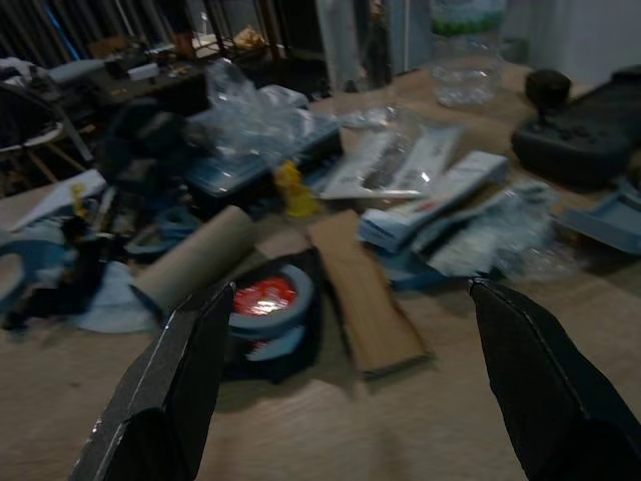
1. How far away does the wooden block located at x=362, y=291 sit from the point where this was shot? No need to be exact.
27 cm
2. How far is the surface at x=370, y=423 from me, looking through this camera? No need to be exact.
21 cm
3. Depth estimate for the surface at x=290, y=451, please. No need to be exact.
21 cm
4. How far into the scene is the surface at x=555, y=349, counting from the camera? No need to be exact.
7 cm
